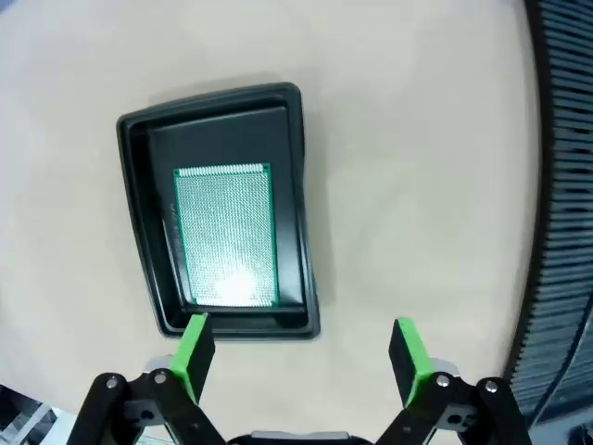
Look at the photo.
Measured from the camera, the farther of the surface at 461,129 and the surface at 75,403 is the surface at 75,403.
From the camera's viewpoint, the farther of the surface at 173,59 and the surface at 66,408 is the surface at 66,408.
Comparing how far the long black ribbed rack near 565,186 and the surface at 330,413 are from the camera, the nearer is the long black ribbed rack near 565,186.
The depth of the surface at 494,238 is 9.4 inches.
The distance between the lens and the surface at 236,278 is 10.8 inches.
